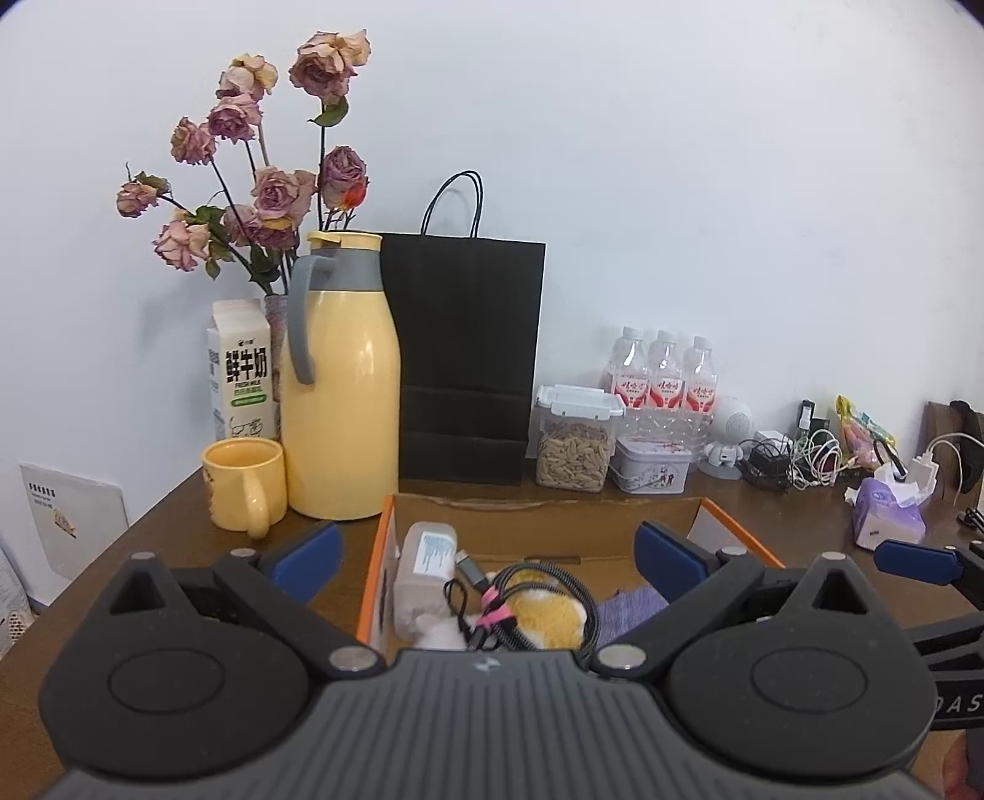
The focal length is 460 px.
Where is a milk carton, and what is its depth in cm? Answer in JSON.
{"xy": [240, 365], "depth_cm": 52.0}
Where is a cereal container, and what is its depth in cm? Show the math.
Position in the image: (579, 418)
Edge pixels: (539, 434), (615, 442)
Span in pixels = √((615 − 539)² + (442 − 434)²) = 76 px
Physical span ≈ 10.5 cm
Depth = focal length × physical span ÷ span in pixels = 460 × 10.5 ÷ 76 = 63.6 cm
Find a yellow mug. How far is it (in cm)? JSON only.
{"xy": [244, 471], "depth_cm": 41.5}
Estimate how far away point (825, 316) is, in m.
0.72
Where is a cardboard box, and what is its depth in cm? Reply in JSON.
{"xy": [585, 537], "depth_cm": 45.0}
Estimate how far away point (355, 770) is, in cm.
3.8
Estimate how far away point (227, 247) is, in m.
0.51
